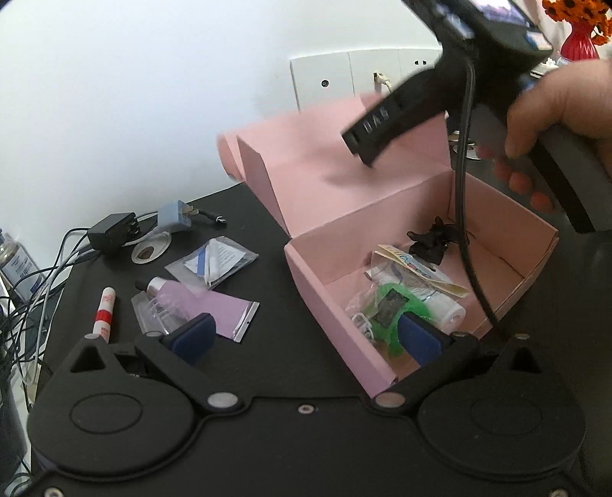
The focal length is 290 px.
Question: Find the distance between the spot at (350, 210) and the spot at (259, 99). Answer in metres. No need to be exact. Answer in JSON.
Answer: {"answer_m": 0.25}

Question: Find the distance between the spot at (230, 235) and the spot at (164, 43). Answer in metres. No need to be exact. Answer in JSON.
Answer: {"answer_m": 0.27}

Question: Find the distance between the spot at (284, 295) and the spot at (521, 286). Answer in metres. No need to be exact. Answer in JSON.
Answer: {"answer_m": 0.19}

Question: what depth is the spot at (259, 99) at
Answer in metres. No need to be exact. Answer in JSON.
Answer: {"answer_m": 0.35}

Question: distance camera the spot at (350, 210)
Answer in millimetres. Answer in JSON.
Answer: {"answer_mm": 201}

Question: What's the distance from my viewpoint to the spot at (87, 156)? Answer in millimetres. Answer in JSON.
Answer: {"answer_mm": 308}

